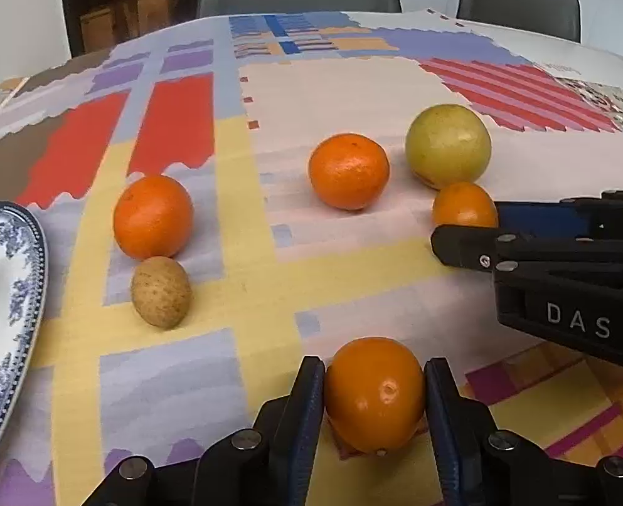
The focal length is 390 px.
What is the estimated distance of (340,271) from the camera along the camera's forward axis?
171mm

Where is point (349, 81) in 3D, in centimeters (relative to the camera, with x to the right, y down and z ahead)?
(3.0, -15.7, 32.7)

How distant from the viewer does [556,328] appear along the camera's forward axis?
0.084 meters

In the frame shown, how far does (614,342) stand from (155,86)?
0.401 meters

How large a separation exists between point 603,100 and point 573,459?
0.486 meters

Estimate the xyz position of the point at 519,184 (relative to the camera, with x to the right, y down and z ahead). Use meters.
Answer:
(0.132, -0.046, 0.220)

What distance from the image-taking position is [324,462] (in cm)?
11.4

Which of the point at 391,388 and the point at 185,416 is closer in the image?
the point at 391,388

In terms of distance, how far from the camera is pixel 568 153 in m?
0.254

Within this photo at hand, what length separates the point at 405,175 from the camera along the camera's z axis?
0.726 feet

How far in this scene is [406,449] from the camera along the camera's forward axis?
11.6 centimetres

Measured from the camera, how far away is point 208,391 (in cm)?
13.3

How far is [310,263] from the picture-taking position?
6.89 inches

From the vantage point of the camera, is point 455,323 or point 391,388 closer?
point 391,388

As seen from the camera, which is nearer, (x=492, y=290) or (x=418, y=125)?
(x=492, y=290)

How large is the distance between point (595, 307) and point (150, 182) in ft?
0.571

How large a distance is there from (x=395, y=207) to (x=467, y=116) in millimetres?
64
